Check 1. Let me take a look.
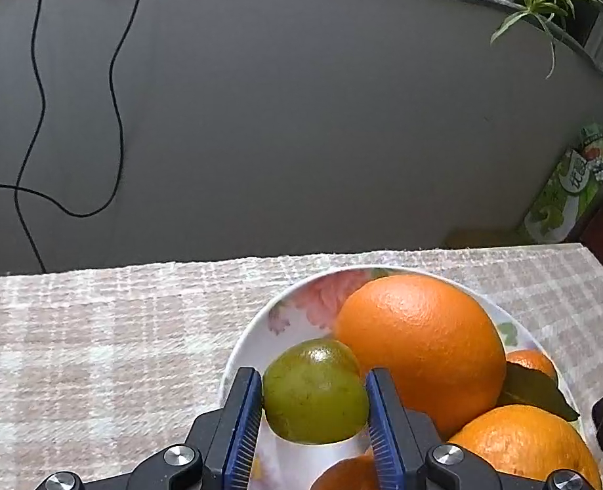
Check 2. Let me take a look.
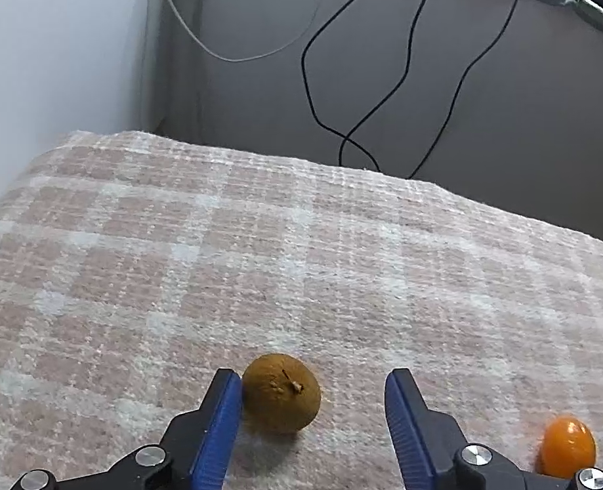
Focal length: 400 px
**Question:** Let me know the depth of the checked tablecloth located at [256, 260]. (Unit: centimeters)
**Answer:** 18.1 centimeters.

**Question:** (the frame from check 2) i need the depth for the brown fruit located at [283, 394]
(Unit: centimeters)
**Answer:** 11.7 centimeters.

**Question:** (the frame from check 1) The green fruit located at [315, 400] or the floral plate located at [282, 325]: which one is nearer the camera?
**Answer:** The green fruit.

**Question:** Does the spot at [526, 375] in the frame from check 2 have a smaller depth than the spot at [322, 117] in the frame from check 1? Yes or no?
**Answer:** Yes.

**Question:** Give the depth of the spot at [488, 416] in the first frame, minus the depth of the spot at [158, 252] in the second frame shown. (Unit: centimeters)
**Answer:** -5.3 centimeters.

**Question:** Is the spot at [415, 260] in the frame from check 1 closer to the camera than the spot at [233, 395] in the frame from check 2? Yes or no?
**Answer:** No.

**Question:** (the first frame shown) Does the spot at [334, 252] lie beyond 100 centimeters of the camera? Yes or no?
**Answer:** No.

